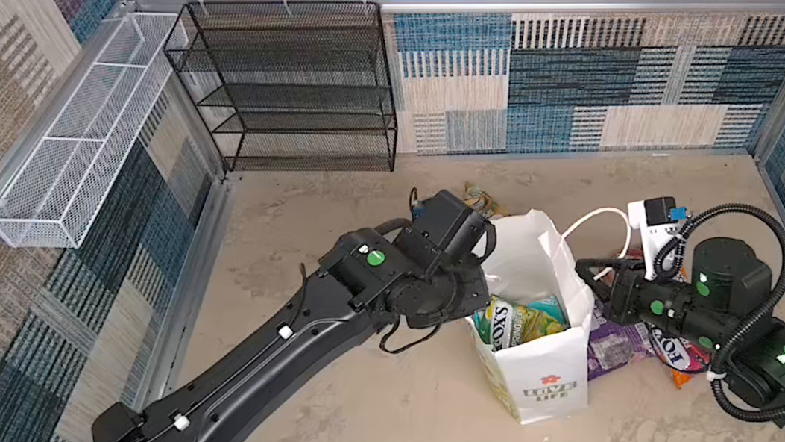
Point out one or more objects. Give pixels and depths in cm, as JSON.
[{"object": "black wire shelf rack", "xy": [294, 85], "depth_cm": 113.5}]
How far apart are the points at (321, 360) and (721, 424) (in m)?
0.68
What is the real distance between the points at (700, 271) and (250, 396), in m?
0.42
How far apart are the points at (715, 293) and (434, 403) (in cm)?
50.9
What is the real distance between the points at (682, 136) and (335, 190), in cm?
77.4
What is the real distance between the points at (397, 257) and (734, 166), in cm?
99.9
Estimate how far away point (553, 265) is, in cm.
79.1
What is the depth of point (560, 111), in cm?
121.1
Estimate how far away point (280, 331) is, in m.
0.45
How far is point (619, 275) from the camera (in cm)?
66.5
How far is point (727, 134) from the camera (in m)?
1.26
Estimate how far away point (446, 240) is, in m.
0.55
